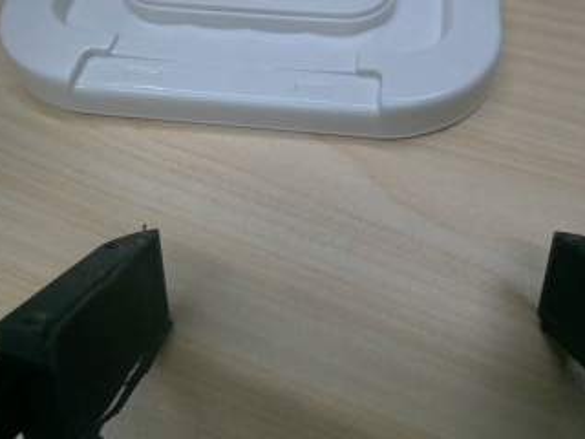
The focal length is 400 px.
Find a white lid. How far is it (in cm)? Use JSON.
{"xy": [361, 68], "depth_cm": 11.9}
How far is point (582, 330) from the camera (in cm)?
7.4
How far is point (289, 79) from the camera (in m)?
0.120
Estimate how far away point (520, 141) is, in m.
0.122
